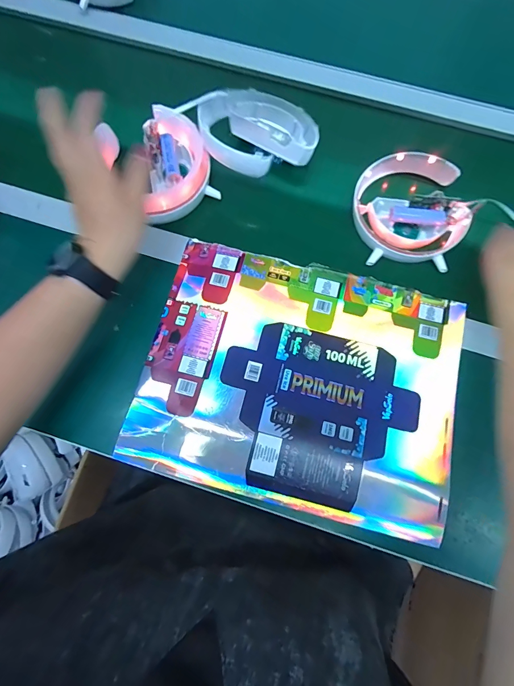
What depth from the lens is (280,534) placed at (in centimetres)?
37.3

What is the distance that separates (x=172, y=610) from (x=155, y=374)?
0.807ft

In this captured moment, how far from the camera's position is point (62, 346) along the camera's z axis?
354mm

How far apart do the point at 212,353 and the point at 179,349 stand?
0.129ft

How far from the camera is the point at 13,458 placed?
0.805 metres

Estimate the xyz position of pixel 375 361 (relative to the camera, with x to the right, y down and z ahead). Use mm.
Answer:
(145, 23, 422)

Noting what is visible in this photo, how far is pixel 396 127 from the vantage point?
2.705ft

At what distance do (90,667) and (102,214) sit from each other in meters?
0.327

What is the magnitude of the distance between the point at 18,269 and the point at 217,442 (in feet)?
1.425

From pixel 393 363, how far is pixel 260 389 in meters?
0.166

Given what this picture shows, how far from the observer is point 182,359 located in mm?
414

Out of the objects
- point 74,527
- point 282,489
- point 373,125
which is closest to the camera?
point 74,527

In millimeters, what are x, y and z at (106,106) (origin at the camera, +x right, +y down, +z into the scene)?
(-396, -623, 910)

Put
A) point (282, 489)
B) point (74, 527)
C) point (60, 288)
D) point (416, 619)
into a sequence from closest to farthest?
1. point (74, 527)
2. point (60, 288)
3. point (282, 489)
4. point (416, 619)

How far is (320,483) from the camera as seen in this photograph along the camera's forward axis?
15.01 inches

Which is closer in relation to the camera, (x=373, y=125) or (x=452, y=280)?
(x=452, y=280)

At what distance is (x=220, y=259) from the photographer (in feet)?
1.473

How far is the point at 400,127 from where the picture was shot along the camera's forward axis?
32.26 inches

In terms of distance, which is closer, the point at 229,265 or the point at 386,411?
the point at 386,411

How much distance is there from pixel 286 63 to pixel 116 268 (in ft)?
2.349

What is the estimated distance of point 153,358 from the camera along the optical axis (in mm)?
421

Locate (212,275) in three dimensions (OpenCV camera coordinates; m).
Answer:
(-0.056, -0.086, 0.442)

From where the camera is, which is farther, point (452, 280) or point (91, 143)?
point (452, 280)
